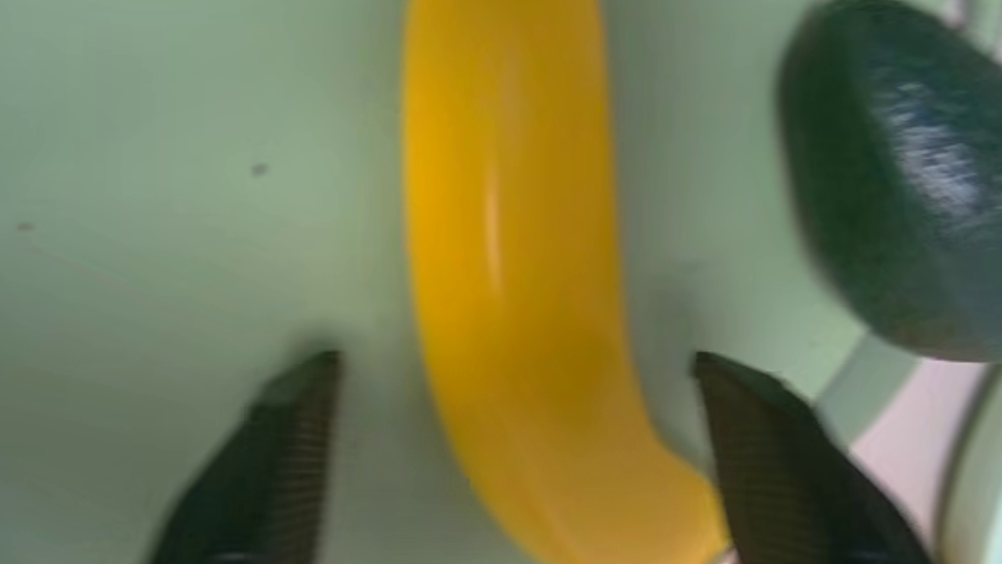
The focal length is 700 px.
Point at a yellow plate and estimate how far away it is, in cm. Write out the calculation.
Pixel: (508, 131)
Endpoints: (414, 284), (615, 236)
Apparent size = sqrt((615 - 414)**2 + (284 - 236)**2) = 207 px
Real size ~ 3.6 cm
Distance = focal length * real size / apparent size = 700 * 3.6 / 207 = 12.2 cm
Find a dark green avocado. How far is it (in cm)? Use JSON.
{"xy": [907, 128], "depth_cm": 14.9}
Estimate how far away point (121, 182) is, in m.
0.11
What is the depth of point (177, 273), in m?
0.12
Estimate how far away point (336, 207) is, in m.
0.12
